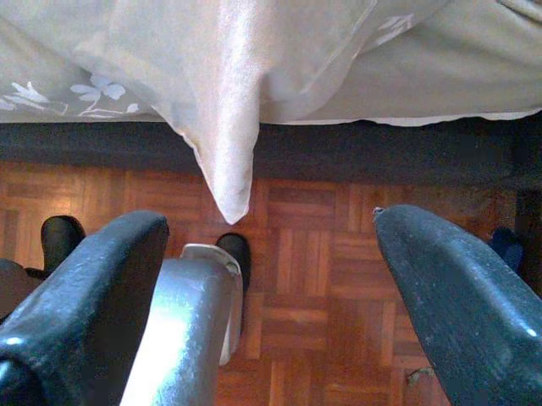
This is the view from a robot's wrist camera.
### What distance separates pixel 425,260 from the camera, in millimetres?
76mm

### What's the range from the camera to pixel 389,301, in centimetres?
66.4cm

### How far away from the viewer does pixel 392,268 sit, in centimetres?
9.3cm

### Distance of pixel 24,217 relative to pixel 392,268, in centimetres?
76.0cm

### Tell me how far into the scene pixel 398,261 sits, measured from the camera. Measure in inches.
3.5in

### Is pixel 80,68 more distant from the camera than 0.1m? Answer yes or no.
yes

